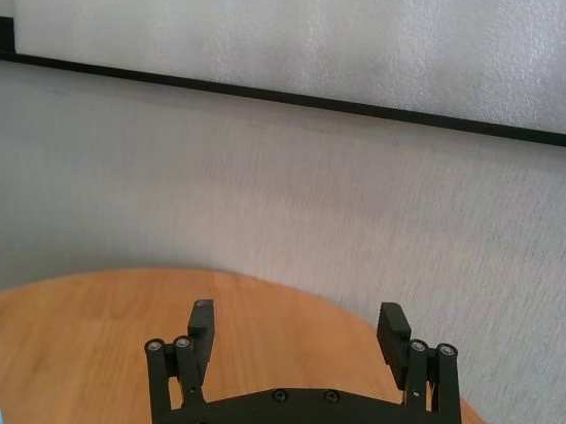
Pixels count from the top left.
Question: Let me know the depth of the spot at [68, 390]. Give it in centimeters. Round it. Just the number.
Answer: 34

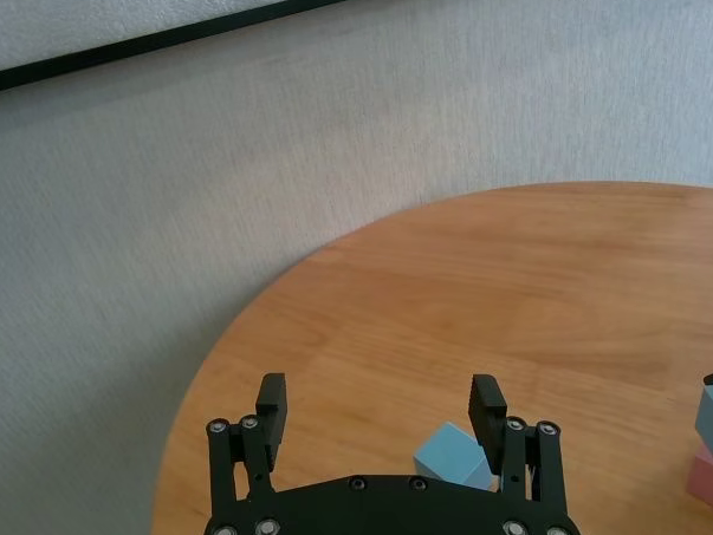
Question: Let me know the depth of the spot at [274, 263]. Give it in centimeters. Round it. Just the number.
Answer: 52

